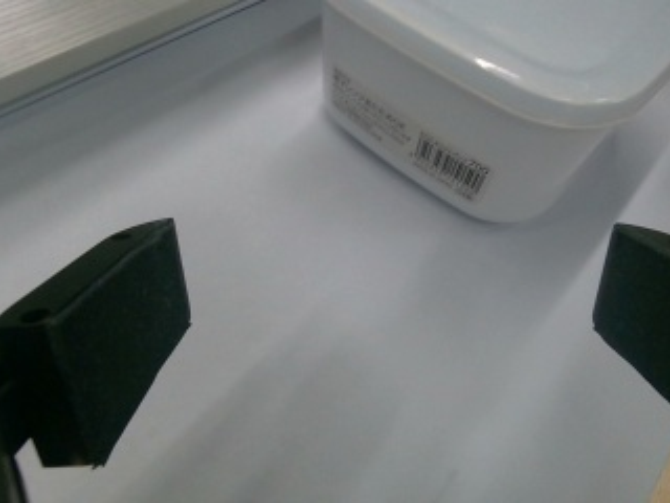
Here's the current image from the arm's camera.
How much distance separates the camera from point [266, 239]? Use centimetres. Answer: The camera is 16.1cm from point [266, 239].
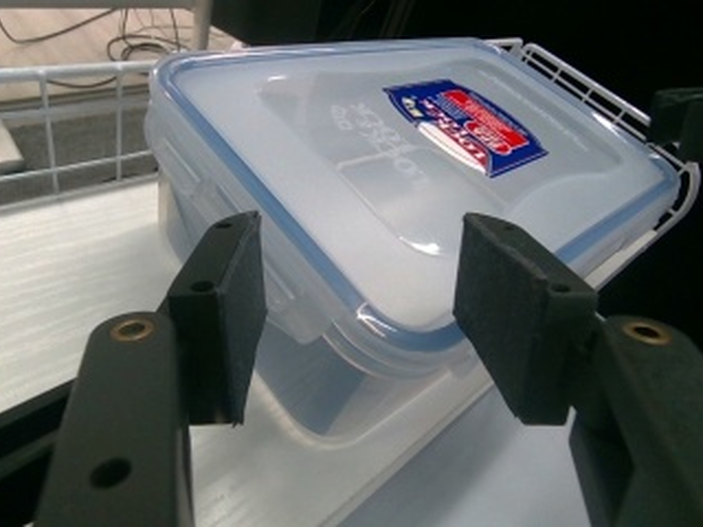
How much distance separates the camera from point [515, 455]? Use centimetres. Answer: The camera is 41.2cm from point [515, 455].
